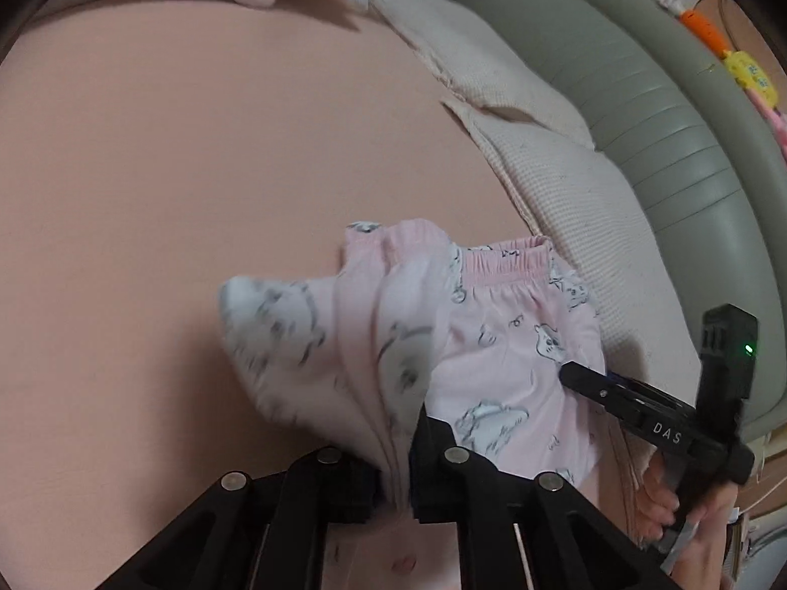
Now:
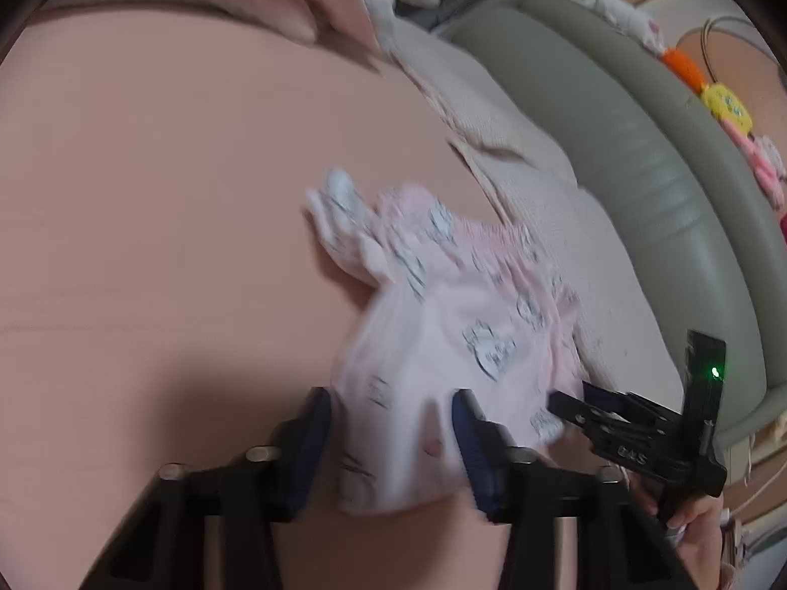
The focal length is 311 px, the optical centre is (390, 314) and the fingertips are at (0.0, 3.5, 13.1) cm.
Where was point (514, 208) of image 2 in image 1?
[524, 181]
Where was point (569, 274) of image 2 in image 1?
[589, 262]
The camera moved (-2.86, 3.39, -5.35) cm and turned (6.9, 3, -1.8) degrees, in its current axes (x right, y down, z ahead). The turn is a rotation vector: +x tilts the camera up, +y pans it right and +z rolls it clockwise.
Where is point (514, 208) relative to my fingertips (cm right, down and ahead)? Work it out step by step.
Match in image 1: (524, 181)
Lens distortion: too large to triangulate
Depth: about 29.2 cm
Right of the camera: about 12.9 cm
Down from the camera: about -11.0 cm
Offset = (right, down, depth) - fingertips = (12.9, -11.0, 29.2) - (0.0, 3.5, 13.1) = (12.9, -14.5, 16.1) cm
Between the fingers? no
